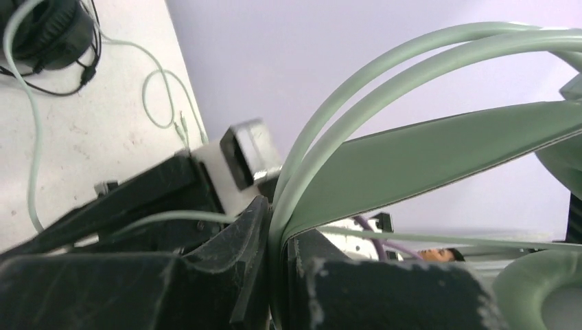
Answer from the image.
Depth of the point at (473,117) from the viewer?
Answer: 10 cm
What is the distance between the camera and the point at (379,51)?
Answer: 71 cm
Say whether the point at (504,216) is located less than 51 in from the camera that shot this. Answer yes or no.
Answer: yes
